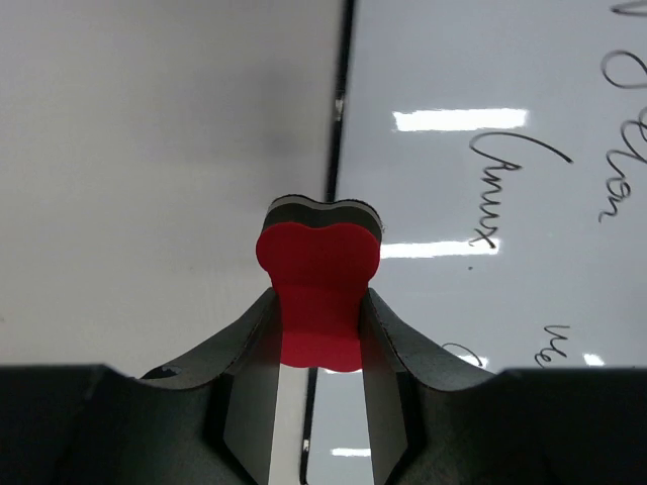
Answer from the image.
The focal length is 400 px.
estimated depth of the eraser at (318,258) (cm) = 12.2
the whiteboard at (505,323) distance from lens (cm) = 24.3
camera depth of point (620,147) (cm) = 20.1
point (602,366) distance from lens (cm) = 25.0
depth at point (327,447) (cm) = 29.4
